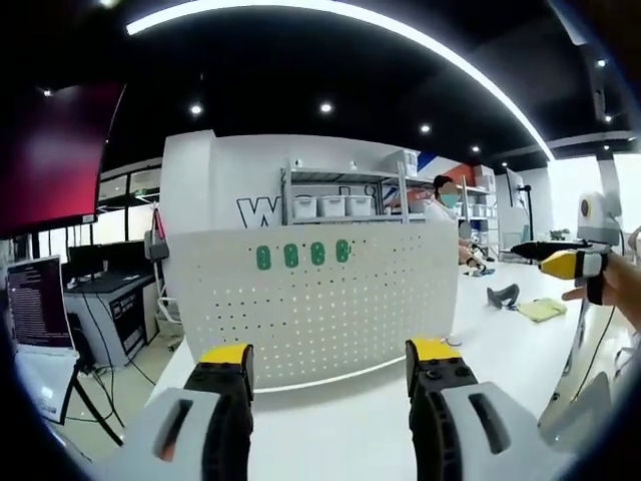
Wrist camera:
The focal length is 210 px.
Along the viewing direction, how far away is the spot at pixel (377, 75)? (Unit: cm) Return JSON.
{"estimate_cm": 186.9}

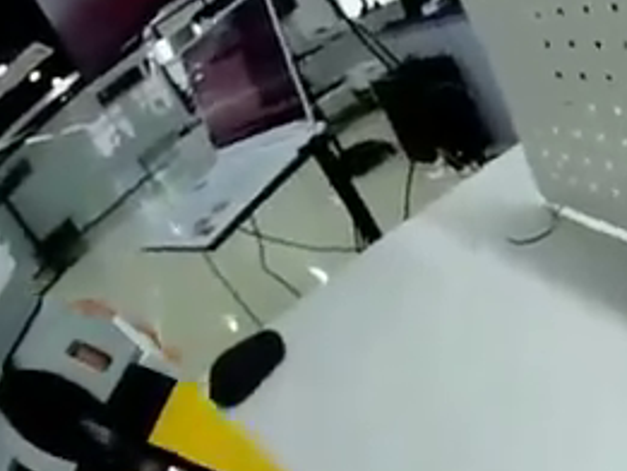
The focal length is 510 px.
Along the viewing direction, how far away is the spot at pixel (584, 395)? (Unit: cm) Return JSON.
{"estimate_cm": 28.2}

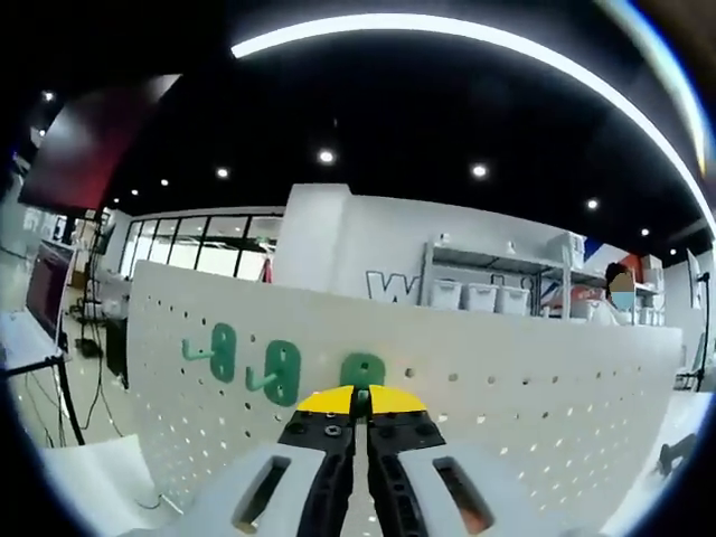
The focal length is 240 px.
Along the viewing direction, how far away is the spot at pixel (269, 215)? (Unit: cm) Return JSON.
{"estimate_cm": 351.2}

